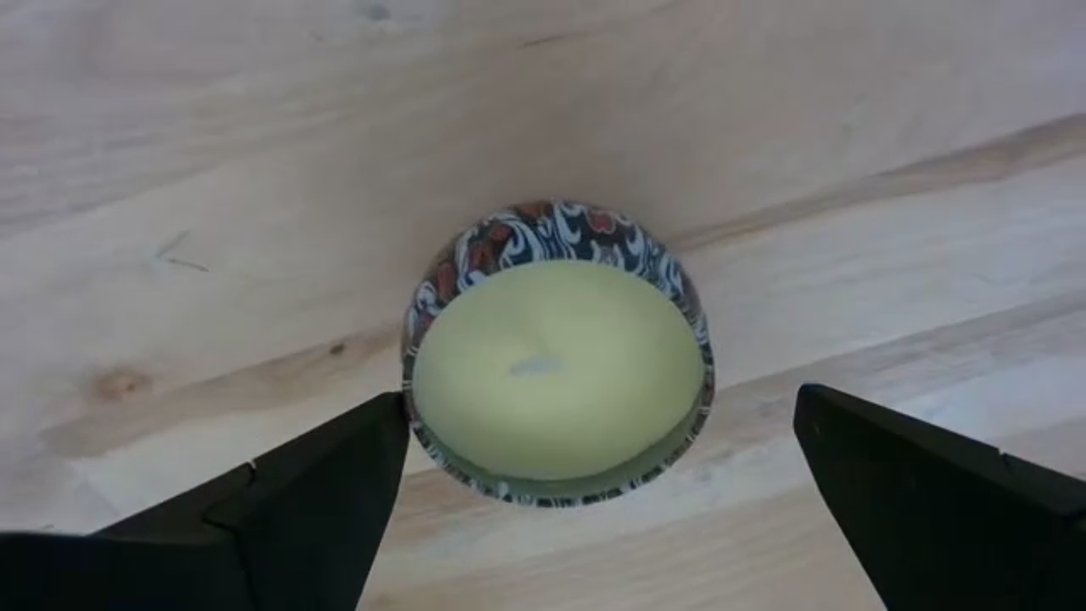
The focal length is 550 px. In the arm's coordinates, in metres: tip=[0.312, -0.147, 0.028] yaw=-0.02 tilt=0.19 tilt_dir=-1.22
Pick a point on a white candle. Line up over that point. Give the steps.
White candle: pixel (560, 367)
Where the gripper would land: (597, 401)
Gap right in the image ≈ -0.007 m
Gap up in the image ≈ 0.007 m
Image right, in the arm's axes = (cos(yaw), sin(yaw)) = (cos(-0.02), sin(-0.02)) = (1.000, -0.020)
Image up, in the arm's axes = (-sin(yaw), cos(yaw)) = (0.020, 1.000)
Move = gap right × image right + gap up × image up = -0.007 × (1.000, -0.020) + 0.007 × (0.020, 1.000) = (-0.007, 0.007) m
New position = tip + move = (0.312, -0.147) + (-0.007, 0.007) = (0.305, -0.140) m
Distance to move = √((-0.007)² + 0.007²) = 0.010 m
Already lined up (within 0.02 m)? 0.010 < 0.02, so yes
